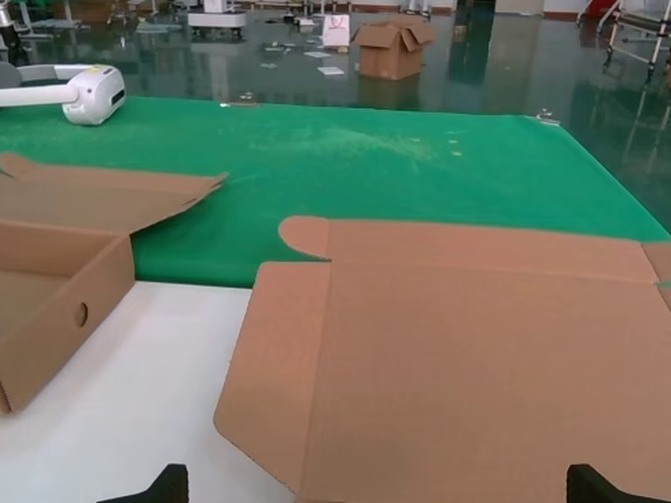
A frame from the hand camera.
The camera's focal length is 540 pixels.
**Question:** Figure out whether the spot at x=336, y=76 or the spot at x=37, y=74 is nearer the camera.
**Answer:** spot at x=37, y=74

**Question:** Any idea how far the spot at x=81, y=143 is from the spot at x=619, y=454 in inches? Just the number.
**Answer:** 30.6

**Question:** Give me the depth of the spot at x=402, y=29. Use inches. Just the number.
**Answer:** 140.1

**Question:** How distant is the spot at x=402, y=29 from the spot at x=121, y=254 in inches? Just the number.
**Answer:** 136.8

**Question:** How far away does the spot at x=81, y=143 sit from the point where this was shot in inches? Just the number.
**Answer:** 30.9

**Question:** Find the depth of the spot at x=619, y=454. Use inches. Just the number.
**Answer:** 10.2

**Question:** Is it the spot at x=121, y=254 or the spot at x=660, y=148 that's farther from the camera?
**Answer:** spot at x=660, y=148

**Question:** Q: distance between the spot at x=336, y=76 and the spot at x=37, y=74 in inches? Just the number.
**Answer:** 128.8

